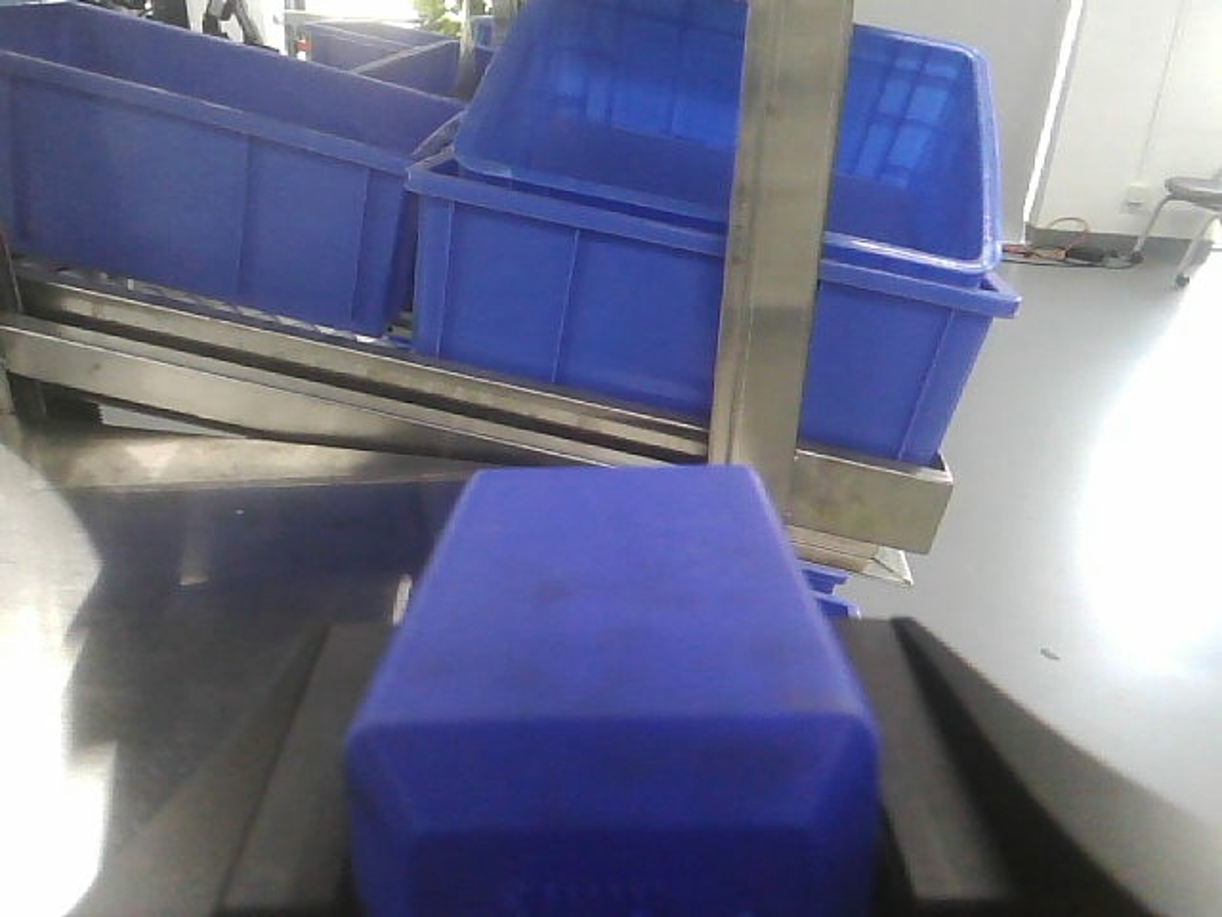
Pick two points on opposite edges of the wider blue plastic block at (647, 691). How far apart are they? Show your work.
Real size: about 4.0 cm
Edges: (369, 691), (860, 691)
Apparent size = 860 - 369 = 491 px
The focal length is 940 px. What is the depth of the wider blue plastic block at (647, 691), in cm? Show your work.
Distance = focal length * real size / apparent size = 940 * 4.0 / 491 = 7.7 cm
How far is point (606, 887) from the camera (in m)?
0.07
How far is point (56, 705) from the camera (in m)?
0.46
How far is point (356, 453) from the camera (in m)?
0.73
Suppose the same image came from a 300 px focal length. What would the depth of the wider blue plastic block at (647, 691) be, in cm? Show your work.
Distance = focal length * real size / apparent size = 300 * 4.0 / 491 = 2.4 cm
